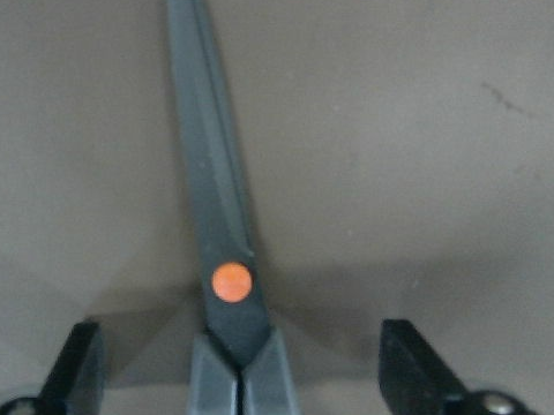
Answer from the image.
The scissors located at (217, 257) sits 45 millimetres from the gripper's fingertips.
